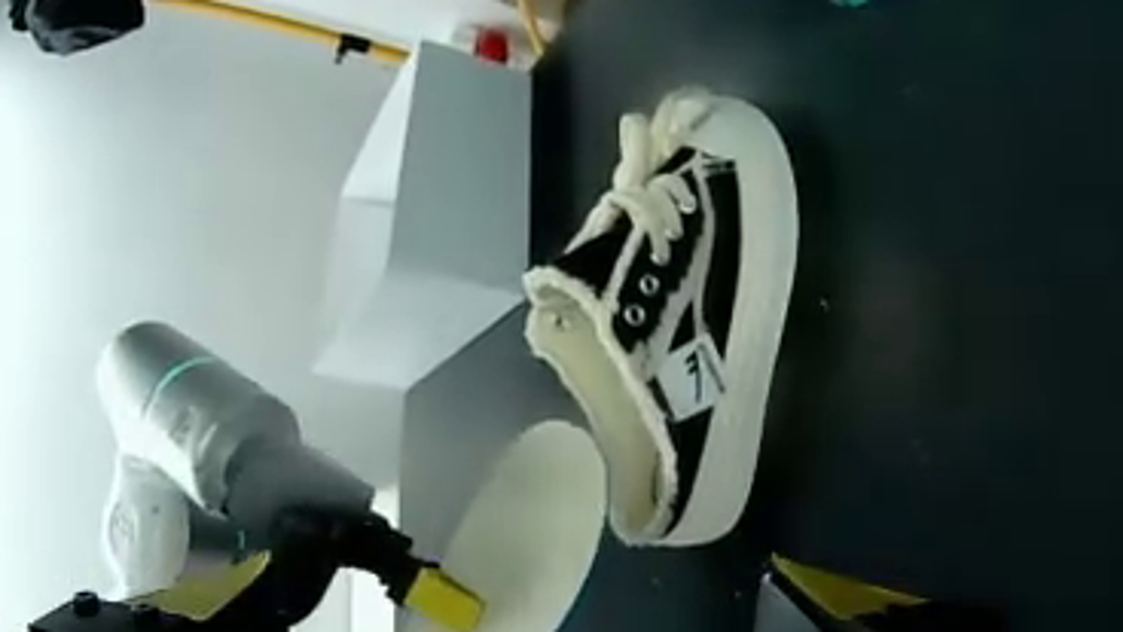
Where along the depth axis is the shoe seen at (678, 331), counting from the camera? 12.2in
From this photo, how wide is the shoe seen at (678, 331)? 5.3in
